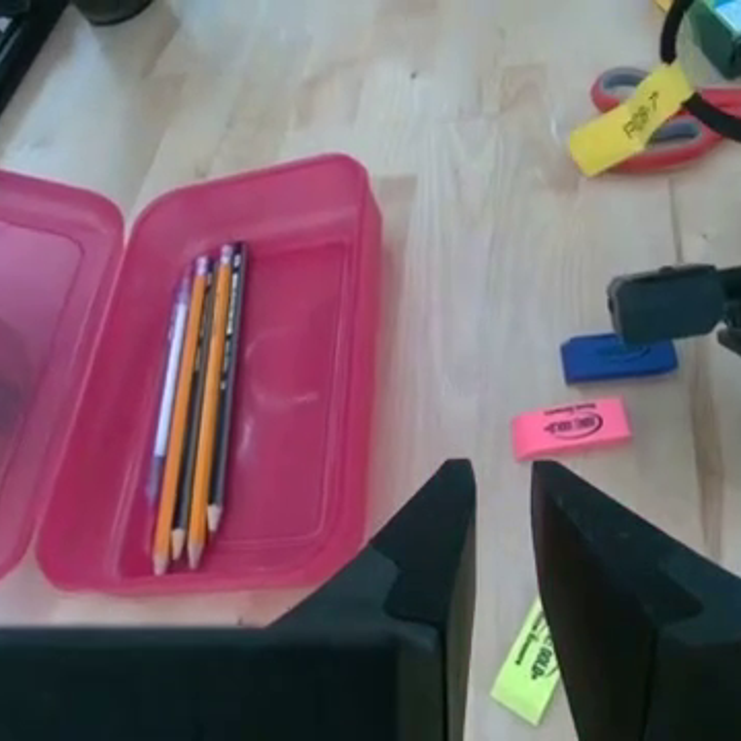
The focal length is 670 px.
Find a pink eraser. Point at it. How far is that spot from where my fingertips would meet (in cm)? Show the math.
Where the fingertips would meet: pixel (505, 492), depth: about 11.0 cm
Pink eraser: pixel (583, 425), depth: about 28.8 cm
Forward = object depth - fingertip depth = 28.8 - 11.0 = 17.8 cm
Right of the fingertips: about 5.0 cm
Down from the fingertips: about 0.2 cm
Straight-line distance = sqrt(forward^2 + right^2 + down^2) = sqrt(17.8^2 + 5.0^2 + 0.2^2) = 18.5 cm
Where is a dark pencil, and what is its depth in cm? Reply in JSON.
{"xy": [239, 248], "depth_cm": 37.4}
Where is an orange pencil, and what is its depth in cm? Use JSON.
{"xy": [161, 546], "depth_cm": 29.1}
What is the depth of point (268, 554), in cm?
28.8
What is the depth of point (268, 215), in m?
0.370
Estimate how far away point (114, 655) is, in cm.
3.6
